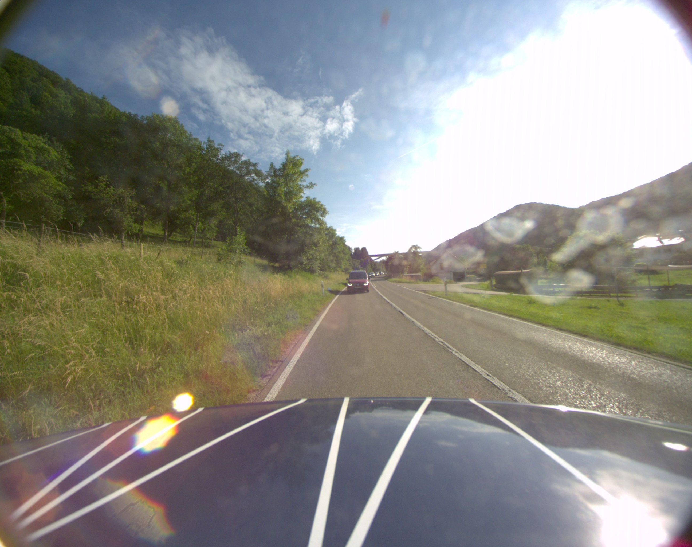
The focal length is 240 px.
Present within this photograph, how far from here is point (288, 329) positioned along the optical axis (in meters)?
6.87

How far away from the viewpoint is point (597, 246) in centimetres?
3940

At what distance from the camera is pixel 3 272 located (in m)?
5.35

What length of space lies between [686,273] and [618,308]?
59.6 m

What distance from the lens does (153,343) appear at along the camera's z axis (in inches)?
176

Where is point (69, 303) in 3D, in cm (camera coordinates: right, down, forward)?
(-583, 58, 509)

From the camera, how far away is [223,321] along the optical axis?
253 inches

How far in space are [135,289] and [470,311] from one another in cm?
1148

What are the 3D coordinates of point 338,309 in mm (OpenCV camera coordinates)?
(-433, 1566, 11535)

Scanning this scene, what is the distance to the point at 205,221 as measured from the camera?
4858 centimetres

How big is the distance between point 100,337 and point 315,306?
25.6 ft

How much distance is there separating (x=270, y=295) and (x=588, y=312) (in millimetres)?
14762

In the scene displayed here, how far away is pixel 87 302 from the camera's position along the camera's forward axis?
539 centimetres

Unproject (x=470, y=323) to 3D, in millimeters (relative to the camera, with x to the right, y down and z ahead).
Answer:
(3786, 1438, 7456)

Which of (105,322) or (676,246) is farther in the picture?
(676,246)

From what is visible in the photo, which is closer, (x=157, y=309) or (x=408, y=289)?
(x=157, y=309)

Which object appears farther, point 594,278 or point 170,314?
point 594,278

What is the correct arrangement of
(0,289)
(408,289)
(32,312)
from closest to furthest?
(32,312) < (0,289) < (408,289)

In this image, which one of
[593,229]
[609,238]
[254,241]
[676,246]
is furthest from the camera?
[676,246]

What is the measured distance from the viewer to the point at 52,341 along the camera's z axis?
12.3 feet

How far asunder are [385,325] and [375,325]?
0.31 meters

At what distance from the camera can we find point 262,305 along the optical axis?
9.59 m

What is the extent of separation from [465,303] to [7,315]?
13808mm
